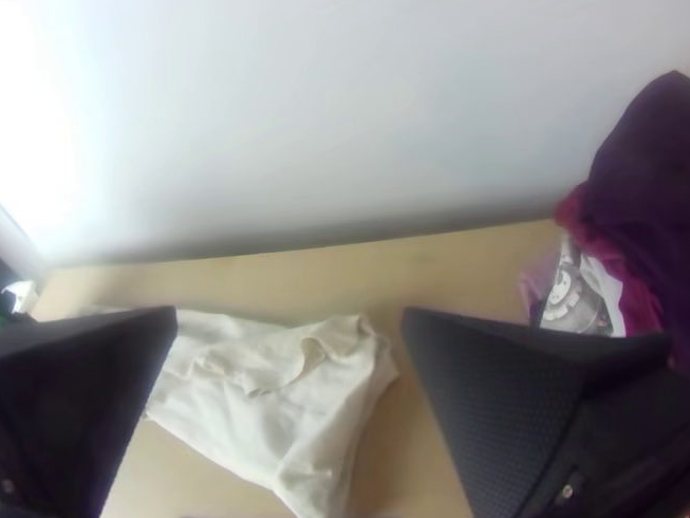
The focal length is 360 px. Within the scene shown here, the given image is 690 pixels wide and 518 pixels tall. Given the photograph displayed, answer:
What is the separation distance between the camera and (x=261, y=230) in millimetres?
678

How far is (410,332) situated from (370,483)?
0.278m

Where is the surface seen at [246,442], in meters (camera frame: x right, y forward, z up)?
(-0.098, 0.347, -0.201)

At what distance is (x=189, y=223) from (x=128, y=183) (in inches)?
6.12

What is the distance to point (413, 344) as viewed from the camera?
103mm

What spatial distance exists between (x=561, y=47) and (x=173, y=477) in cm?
71.2

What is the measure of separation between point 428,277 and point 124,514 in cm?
49.4

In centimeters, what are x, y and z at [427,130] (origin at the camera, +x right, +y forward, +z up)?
(11.8, 47.3, 17.4)

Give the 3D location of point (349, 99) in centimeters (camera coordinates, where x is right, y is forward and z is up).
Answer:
(1.0, 45.0, 21.0)

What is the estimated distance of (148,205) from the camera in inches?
26.31

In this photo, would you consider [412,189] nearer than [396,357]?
No

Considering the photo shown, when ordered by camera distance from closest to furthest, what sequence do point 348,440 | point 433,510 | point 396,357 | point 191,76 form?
point 433,510
point 348,440
point 396,357
point 191,76

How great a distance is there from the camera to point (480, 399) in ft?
0.238

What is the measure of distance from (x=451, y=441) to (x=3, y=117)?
38.76 inches

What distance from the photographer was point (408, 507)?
0.910 feet

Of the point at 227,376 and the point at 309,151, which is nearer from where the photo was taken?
the point at 227,376

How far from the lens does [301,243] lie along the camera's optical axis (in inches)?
27.11

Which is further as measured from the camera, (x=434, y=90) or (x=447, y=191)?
(x=447, y=191)

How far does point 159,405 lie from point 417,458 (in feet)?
1.087

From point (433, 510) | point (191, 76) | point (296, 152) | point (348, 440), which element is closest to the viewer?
point (433, 510)

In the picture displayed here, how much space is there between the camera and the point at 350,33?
0.376 meters

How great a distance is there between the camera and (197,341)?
0.468 metres

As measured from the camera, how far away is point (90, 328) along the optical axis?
0.207 feet
